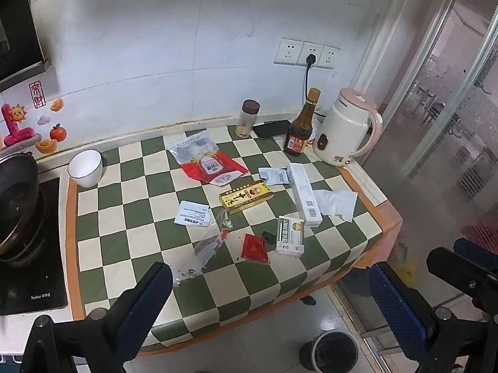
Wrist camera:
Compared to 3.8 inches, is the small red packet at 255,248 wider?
no

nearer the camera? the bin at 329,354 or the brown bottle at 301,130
the brown bottle

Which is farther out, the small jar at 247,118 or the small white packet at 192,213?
the small jar

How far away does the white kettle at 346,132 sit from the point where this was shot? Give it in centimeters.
68.3 centimeters

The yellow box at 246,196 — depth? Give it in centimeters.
60.9 centimeters

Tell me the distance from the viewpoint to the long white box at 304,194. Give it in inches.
25.2 inches

